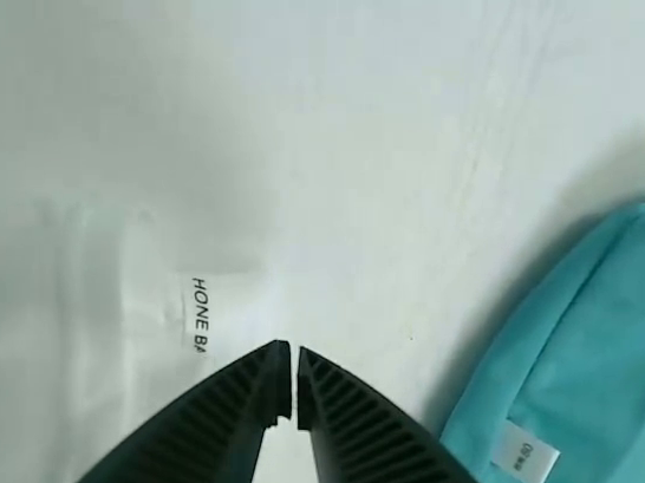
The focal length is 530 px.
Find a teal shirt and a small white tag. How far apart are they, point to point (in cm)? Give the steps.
Teal shirt: at (593, 391), depth ≈ 14.6 cm
Small white tag: at (525, 454), depth ≈ 14.9 cm
Difference across the image ≈ 2.5 cm
Depth difference = 14.9 − 14.6 = 0.3 cm
Distance = √(difference across the image² + depth difference²) = √(2.5² + 0.3²) = 2.5 cm
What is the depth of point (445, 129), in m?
0.147
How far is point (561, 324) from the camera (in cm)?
14.5
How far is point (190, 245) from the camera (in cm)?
15.4
